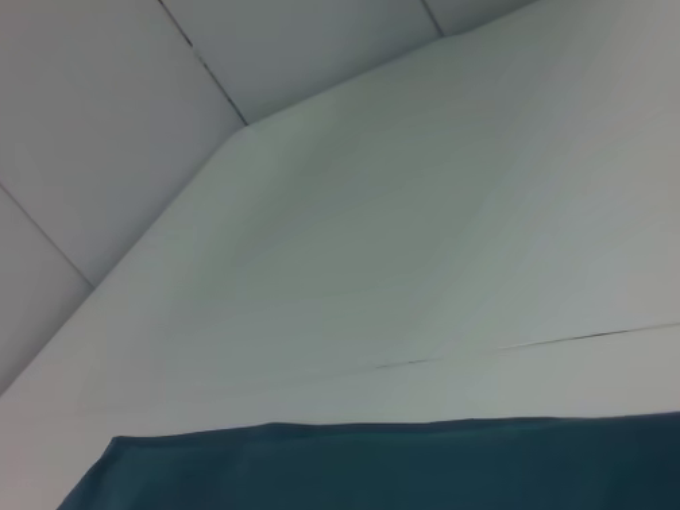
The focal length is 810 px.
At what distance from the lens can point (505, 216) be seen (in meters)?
0.59

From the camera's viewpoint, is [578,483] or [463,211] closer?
[578,483]

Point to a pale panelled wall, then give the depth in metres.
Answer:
(162, 49), 1.194 metres

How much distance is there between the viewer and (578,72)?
2.358 ft

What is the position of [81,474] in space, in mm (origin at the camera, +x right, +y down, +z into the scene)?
(-204, 173, 649)

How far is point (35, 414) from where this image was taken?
811 mm

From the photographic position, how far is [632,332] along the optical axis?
0.42 metres

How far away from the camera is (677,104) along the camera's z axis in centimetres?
57.9

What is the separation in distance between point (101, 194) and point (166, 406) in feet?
1.64

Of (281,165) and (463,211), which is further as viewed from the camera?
(281,165)

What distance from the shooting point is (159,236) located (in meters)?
1.06

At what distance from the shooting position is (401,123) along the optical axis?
2.879 feet

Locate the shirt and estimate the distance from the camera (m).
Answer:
(431, 501), 0.406 m

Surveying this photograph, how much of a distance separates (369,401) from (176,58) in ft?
2.76

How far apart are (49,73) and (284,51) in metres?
0.32

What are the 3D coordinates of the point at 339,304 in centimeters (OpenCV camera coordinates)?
(-0.1, 3.8, 62.9)

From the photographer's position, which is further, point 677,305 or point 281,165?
point 281,165

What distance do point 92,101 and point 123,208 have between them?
0.480 ft

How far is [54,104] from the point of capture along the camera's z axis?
1.04 metres
